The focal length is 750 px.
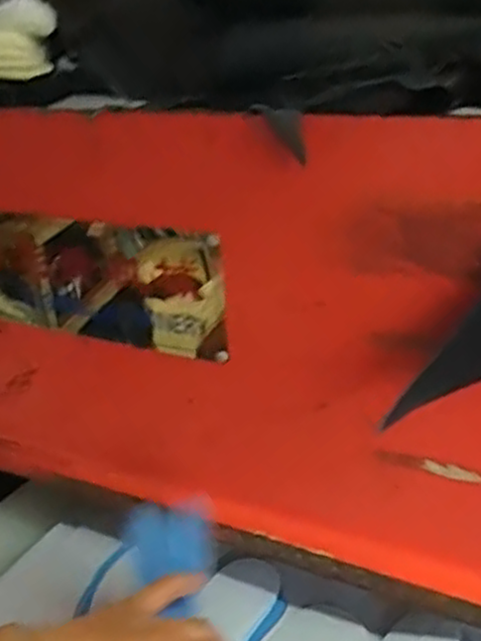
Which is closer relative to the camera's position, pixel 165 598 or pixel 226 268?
pixel 165 598

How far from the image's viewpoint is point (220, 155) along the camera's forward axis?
0.501 m

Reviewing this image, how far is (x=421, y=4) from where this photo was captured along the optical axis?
1.788ft

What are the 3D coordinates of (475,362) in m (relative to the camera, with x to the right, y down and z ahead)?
(0.140, 0.026, 0.455)

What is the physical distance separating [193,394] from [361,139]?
0.251 meters

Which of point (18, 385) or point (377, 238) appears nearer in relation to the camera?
point (377, 238)

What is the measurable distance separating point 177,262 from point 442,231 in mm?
198

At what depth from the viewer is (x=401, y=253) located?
0.474m

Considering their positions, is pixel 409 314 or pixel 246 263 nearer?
pixel 409 314

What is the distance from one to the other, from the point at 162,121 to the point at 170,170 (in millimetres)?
44

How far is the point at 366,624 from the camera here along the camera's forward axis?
23.35 inches

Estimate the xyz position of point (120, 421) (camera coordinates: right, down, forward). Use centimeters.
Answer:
(-10.6, 8.8, 65.2)

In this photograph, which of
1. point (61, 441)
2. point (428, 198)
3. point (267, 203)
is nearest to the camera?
point (428, 198)

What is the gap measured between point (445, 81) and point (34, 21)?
0.366 meters

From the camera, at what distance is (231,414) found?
599 mm

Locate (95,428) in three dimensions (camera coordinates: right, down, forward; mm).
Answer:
(-131, 97, 670)

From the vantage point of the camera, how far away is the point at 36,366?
0.682m

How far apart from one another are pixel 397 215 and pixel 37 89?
1.183 feet

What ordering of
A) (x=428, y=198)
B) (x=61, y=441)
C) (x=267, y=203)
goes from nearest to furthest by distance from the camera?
(x=428, y=198) < (x=267, y=203) < (x=61, y=441)

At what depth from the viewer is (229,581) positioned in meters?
0.647

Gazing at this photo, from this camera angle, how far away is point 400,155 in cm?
44.6

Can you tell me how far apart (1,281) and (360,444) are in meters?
0.349

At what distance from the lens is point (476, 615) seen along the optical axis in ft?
1.733
